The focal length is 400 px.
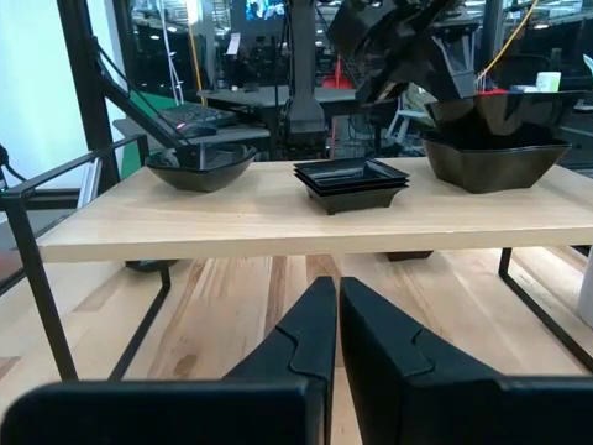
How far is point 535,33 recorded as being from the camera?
305.4 cm

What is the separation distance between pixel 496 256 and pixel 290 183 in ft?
1.081

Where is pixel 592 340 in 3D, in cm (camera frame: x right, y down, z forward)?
(26.9, 10.7, 36.0)

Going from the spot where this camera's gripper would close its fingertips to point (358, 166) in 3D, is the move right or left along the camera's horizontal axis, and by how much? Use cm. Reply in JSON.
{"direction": "right", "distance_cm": 3.7}

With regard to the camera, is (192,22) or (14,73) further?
(192,22)

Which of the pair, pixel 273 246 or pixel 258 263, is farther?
pixel 258 263

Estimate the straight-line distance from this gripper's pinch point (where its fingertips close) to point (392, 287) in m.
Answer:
0.369

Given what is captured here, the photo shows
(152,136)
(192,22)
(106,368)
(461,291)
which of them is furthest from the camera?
(192,22)

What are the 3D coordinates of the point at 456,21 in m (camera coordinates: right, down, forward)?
(0.134, -0.168, 0.333)

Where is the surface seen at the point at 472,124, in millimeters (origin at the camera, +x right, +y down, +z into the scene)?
(141, -79, 319)

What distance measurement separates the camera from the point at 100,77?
685mm

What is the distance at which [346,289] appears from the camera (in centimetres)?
9.4

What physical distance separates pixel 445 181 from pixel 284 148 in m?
0.433

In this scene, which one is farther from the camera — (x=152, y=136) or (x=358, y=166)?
(x=152, y=136)

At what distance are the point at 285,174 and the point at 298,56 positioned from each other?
1.180 ft

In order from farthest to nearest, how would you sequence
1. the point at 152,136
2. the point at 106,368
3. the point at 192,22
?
the point at 192,22, the point at 152,136, the point at 106,368

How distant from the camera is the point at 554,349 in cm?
35.4

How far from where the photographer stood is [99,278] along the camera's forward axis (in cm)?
51.5

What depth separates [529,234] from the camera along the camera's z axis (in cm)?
23.7

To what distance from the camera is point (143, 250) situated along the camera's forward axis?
0.776ft

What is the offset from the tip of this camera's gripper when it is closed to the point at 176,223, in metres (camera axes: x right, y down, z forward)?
(-0.089, -0.019, 0.152)

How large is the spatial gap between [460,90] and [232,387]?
35.0 cm

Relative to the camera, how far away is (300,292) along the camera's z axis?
1.526 ft

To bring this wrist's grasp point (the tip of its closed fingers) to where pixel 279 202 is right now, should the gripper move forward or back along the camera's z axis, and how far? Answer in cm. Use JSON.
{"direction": "forward", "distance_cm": 18.4}

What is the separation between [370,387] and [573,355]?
0.366 metres

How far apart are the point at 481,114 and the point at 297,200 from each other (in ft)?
0.520

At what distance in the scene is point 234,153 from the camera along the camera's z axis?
365 mm
